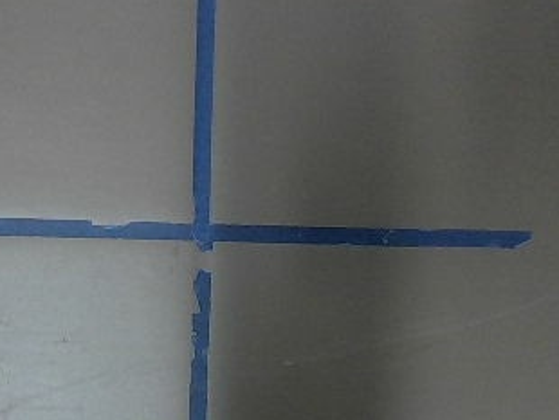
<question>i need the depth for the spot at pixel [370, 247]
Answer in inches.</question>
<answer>19.1 in</answer>
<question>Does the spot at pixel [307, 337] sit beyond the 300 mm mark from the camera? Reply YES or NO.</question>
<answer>YES</answer>
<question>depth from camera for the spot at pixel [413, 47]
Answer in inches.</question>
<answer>19.1 in</answer>
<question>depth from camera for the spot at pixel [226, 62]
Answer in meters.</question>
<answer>0.473 m</answer>
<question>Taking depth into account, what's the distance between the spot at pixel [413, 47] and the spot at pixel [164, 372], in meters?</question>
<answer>0.230 m</answer>
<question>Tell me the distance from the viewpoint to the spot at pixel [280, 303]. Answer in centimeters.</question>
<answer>48.0 cm</answer>
